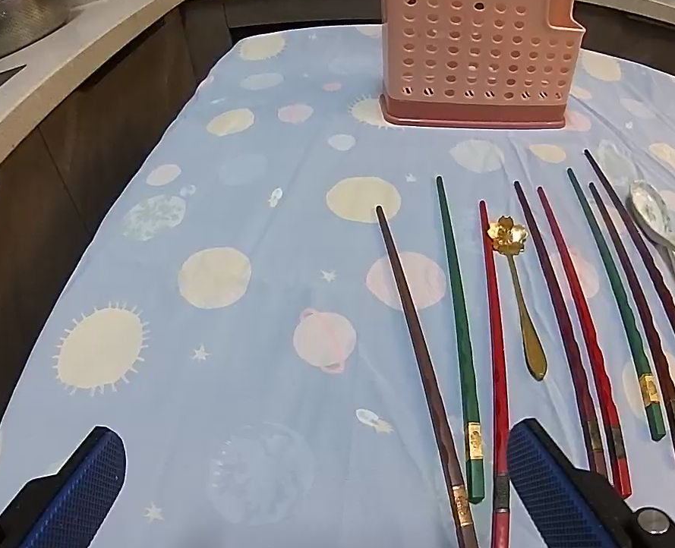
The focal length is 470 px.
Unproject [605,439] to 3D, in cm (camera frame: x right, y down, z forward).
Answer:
(14.2, 8.5, 20.6)

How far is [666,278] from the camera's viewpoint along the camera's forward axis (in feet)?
0.905

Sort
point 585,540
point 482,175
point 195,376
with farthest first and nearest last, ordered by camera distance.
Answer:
point 482,175 > point 195,376 > point 585,540

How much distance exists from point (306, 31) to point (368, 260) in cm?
39.7

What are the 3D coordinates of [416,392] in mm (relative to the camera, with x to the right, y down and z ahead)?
(41, 61, 233)

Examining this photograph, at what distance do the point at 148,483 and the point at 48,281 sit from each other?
42.8 centimetres

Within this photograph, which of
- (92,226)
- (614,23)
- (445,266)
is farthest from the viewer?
(614,23)

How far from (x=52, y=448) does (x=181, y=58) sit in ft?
2.830

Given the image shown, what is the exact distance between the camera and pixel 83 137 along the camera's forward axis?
57.3 centimetres

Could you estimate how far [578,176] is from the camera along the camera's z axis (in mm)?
354

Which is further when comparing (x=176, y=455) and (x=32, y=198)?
(x=32, y=198)

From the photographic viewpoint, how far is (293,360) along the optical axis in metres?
0.249

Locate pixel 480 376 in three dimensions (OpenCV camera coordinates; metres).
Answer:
(0.076, 0.054, 0.237)

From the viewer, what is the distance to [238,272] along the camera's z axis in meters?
0.295

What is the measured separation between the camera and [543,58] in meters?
0.358

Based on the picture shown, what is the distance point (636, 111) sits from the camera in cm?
44.5

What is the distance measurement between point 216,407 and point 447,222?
0.194m

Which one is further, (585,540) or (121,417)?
(121,417)

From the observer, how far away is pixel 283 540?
18.4cm

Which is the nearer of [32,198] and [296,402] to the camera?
[296,402]

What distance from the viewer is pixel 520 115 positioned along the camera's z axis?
0.403 m

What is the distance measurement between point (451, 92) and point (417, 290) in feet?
0.690

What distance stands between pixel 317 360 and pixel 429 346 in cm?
6.2
